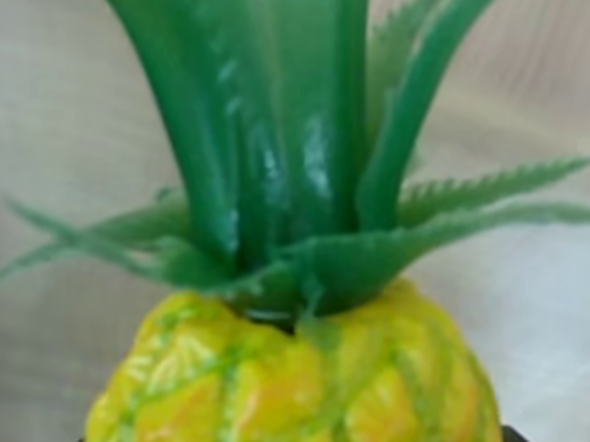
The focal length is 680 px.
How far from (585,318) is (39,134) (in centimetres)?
11.9

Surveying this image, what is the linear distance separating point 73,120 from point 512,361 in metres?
0.103

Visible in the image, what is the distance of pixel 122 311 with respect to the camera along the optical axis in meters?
0.142

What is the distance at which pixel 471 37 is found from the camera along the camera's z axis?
0.474 ft

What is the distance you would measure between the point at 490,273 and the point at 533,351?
2.0 centimetres

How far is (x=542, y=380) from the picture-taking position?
5.53 inches

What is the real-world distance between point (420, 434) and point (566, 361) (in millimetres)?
78

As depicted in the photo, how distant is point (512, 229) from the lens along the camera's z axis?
13.8 centimetres

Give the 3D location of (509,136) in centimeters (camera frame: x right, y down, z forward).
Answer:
(4.5, -1.8, 13.8)

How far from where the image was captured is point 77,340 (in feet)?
0.468

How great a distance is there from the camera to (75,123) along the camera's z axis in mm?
139

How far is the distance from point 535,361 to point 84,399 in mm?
96

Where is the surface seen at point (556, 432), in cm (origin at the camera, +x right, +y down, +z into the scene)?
(5.8, 4.7, 14.1)

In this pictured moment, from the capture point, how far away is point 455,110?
0.138m

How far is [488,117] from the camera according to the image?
5.49 inches

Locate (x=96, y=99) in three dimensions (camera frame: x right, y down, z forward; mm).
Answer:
(-38, -23, 139)

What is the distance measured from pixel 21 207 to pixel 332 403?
9.0 cm

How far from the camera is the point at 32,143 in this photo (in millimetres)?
140
